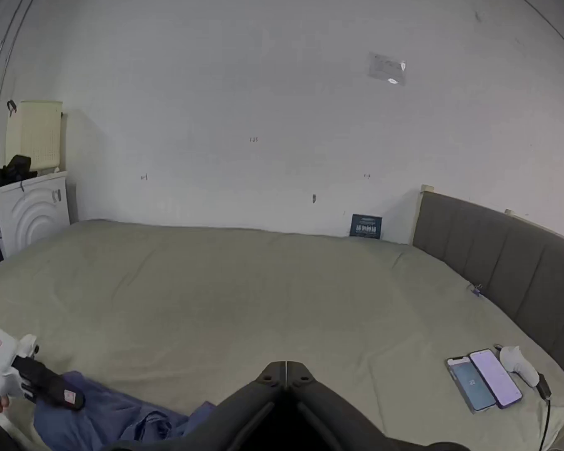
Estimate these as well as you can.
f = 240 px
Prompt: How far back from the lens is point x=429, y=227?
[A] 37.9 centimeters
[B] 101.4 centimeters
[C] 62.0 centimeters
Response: [B] 101.4 centimeters

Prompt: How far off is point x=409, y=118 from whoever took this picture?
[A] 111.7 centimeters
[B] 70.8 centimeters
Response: [A] 111.7 centimeters

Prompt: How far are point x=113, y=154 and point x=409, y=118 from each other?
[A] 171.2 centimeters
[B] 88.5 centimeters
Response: [A] 171.2 centimeters

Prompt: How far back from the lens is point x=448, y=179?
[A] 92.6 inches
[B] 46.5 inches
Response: [B] 46.5 inches

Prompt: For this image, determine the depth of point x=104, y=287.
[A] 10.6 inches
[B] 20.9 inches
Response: [B] 20.9 inches

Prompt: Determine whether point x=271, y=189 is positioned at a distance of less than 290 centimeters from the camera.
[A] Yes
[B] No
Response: [A] Yes

